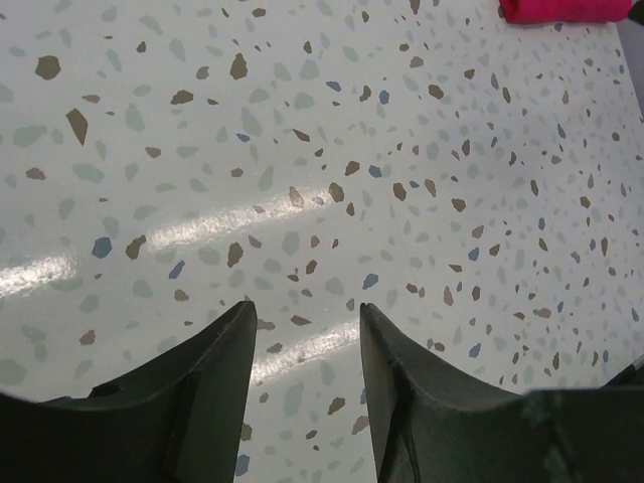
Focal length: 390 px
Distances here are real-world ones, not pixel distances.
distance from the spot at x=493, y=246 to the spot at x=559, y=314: 0.132 m.
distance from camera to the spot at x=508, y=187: 0.462 m.
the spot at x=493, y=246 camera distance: 0.441 m.
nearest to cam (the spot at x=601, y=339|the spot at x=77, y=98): The spot at x=77, y=98.
